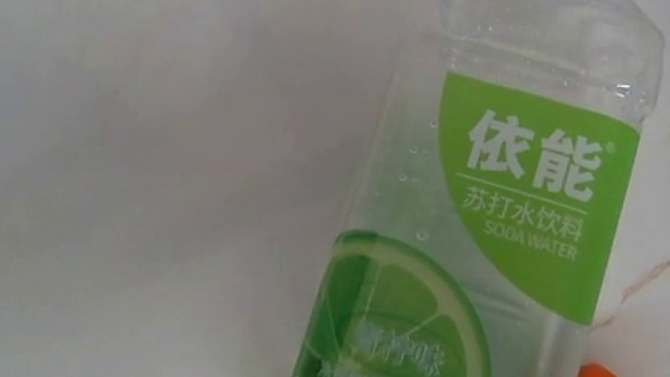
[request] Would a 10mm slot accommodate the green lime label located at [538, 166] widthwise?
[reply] nope
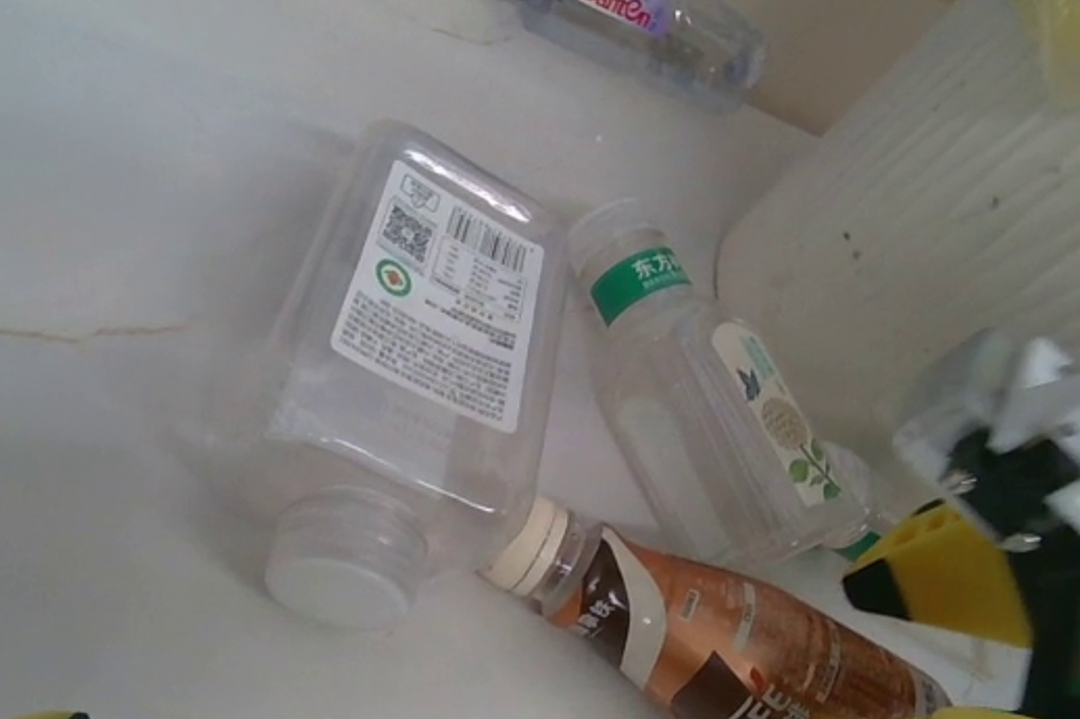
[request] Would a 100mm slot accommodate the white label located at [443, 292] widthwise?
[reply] yep
